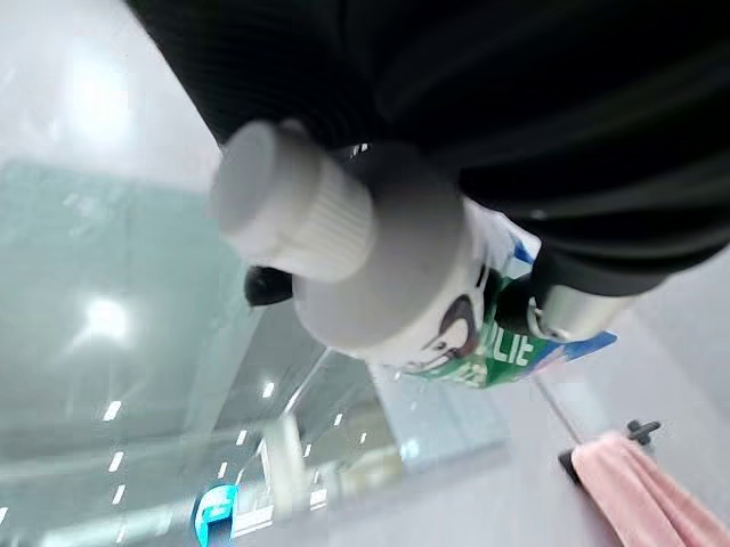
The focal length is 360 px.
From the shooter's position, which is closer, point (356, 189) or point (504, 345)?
point (356, 189)

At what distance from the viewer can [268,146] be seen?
0.214ft

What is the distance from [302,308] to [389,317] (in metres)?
0.026

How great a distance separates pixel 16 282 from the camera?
1.421ft

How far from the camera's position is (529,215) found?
0.064 metres

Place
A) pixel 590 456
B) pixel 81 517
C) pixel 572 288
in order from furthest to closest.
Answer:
pixel 590 456 → pixel 81 517 → pixel 572 288

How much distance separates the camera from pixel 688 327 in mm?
1136

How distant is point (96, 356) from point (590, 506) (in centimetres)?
82.0

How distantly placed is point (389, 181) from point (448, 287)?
0.031 meters

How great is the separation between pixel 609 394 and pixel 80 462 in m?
1.035

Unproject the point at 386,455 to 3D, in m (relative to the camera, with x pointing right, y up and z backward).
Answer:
(0.017, -0.240, -0.543)

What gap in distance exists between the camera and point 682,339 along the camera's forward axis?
1.146 m

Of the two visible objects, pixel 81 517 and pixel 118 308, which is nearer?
pixel 81 517

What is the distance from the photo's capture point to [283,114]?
0.088 m

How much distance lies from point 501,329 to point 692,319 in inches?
54.04

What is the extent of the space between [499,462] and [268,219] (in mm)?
686

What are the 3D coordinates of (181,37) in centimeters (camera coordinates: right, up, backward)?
(-3.9, 5.3, -7.3)

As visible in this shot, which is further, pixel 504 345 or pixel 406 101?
pixel 504 345

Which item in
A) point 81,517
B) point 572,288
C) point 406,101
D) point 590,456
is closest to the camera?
point 406,101

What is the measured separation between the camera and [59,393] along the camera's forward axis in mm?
407

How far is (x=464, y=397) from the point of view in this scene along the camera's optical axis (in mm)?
693

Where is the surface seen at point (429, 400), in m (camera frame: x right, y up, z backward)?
(0.098, -0.189, -0.650)

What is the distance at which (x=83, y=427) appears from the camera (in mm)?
403
